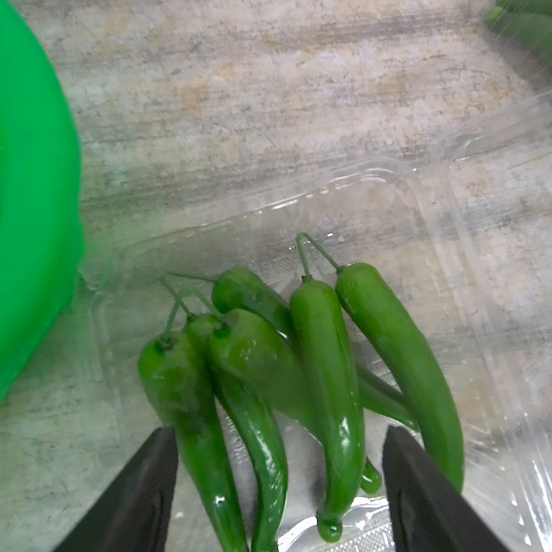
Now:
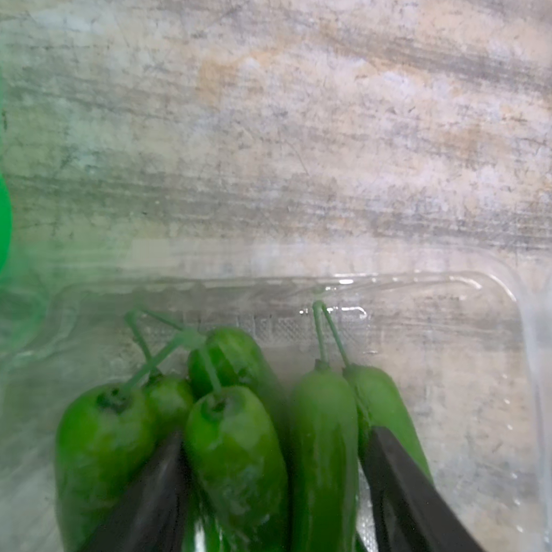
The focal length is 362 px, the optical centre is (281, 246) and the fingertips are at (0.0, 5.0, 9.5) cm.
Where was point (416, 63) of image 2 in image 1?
[342, 39]
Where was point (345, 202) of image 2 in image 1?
[308, 158]
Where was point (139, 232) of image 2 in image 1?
[164, 216]
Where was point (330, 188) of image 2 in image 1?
[294, 151]
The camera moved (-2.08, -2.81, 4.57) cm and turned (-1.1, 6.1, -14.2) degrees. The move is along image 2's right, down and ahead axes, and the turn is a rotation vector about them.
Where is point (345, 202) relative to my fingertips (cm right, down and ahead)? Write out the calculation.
Same point in image 1: (308, 158)
Lens distortion: small
Without the rotation = (308, 158) rotated by (1.1, -6.1, 14.2) degrees = (291, 156)
Parallax in x = 291 - 345 = -54 px
Pixels from centre = 291 - 281 = 10 px
Depth = (focal length × move right - pixels from centre × move ahead) / parallax = (362 × (-2.08) - 10 × 4.57) / (-54) = (-752.96 - 45.7) / (-54) = -798.66 / (-54) = 14.8 cm
Right of the camera = (x - centre x) × depth / focal length = (345 - 281) × 14.8 / 362 = 2.6 cm
Down from the camera = (y - centre y) × depth / focal length = (202 - 246) × 14.8 / 362 = -1.8 cm
Offset = (right, down, depth) - fingertips = (2.6, -1.8, 14.8) - (0.0, 5.0, 9.5) = (2.6, -6.8, 5.3) cm
Between the fingers? no
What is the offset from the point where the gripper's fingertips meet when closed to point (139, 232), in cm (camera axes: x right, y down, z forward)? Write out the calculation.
Same point in image 1: (164, 216)
Lens distortion: small
Without the rotation = (164, 216) rotated by (1.1, -6.1, 14.2) degrees = (132, 174)
Parallax in y = 174 - 232 = -58 px
Pixels from centre = 174 - 246 = -72 px
Depth = (focal length × move down - pixels from centre × move ahead) / parallax = (362 × (-2.81) - (-72) × 4.57) / (-58) = (-1017.22 - (-329.04)) / (-58) = -688.18 / (-58) = 11.9 cm
Right of the camera = (x - centre x) × depth / focal length = (139 - 281) × 11.9 / 362 = -4.7 cm
Down from the camera = (y - centre y) × depth / focal length = (232 - 246) × 11.9 / 362 = -0.5 cm
Offset = (right, down, depth) - fingertips = (-4.7, -0.5, 11.9) - (0.0, 5.0, 9.5) = (-4.7, -5.5, 2.4) cm
Between the fingers? no
